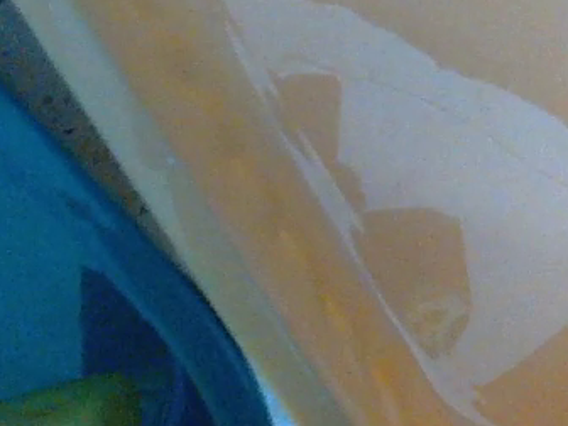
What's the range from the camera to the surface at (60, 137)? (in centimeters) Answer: From the lens, the surface at (60, 137) is about 13.4 centimeters away.
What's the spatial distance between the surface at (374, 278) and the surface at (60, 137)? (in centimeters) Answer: The distance from the surface at (374, 278) to the surface at (60, 137) is 6.9 centimeters.
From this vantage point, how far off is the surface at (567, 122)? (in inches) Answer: The estimated depth of the surface at (567, 122) from the camera is 5.4 inches.
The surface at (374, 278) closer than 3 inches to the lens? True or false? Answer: false
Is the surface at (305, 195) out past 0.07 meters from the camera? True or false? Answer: true
